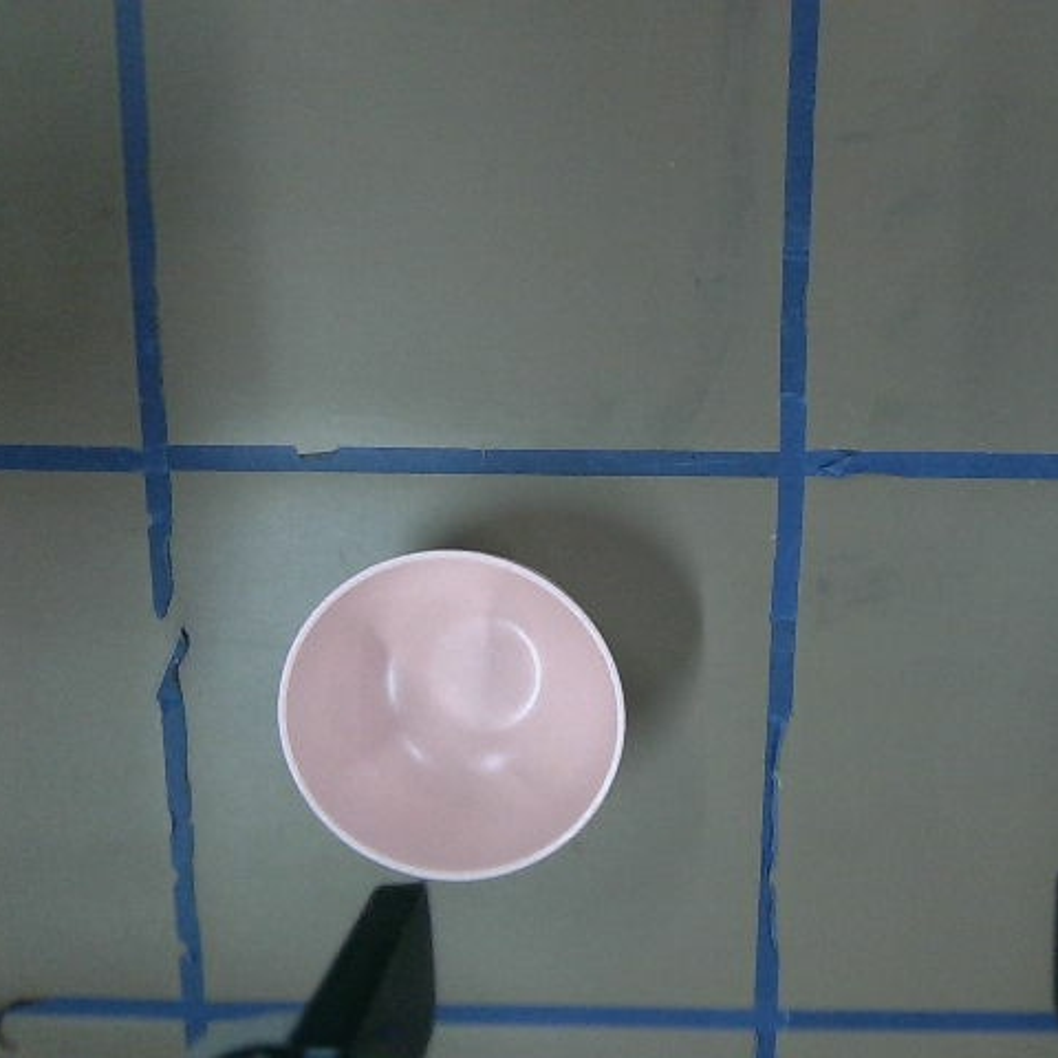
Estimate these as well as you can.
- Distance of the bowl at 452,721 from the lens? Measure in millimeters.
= 407
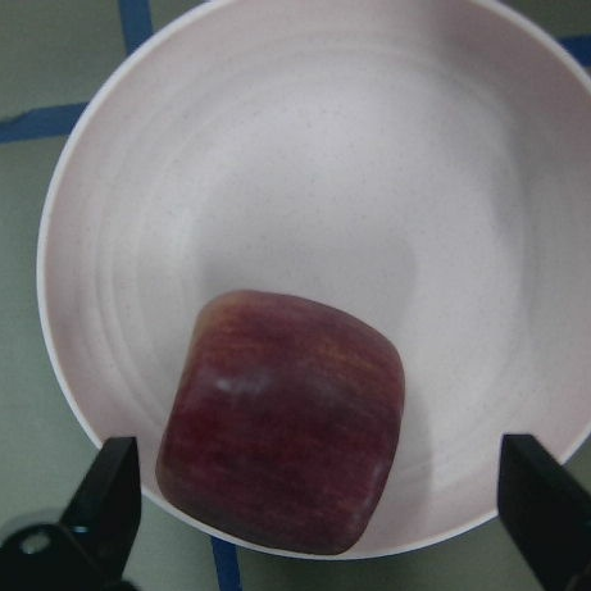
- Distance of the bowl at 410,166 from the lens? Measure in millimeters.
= 203
